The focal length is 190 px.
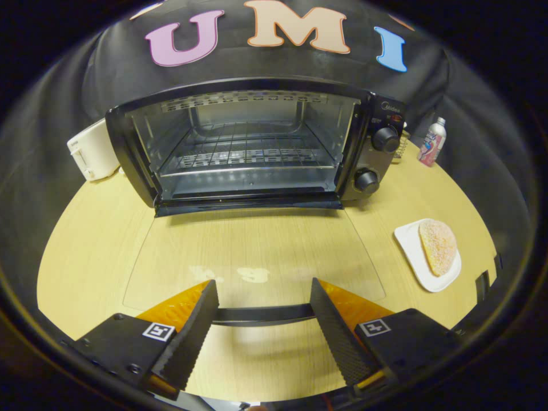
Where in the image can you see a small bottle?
(433, 143)

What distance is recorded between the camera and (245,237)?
226 millimetres

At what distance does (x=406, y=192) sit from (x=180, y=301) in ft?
1.410

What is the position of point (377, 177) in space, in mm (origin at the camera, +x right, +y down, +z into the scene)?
(134, -42, 215)

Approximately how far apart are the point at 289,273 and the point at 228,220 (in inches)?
4.47

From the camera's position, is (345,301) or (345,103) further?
(345,103)

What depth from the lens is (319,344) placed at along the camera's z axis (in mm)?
136

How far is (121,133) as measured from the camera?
0.135 meters

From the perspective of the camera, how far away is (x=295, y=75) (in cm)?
12.5

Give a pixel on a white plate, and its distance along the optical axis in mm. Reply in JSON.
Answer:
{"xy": [409, 240], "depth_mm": 227}

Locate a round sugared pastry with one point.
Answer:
[438, 246]

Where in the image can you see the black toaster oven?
(249, 143)

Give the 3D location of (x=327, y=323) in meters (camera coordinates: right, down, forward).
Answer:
(0.035, 0.083, 0.091)

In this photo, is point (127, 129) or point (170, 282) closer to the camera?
point (127, 129)

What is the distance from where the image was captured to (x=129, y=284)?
159mm

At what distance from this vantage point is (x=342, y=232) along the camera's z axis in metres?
0.242

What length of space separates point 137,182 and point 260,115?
32.3cm

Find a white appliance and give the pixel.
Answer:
(93,152)

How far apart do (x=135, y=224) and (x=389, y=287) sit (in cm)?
37.3

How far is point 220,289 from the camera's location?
0.176 meters

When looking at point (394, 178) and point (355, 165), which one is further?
point (394, 178)

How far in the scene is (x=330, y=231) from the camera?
24.2cm
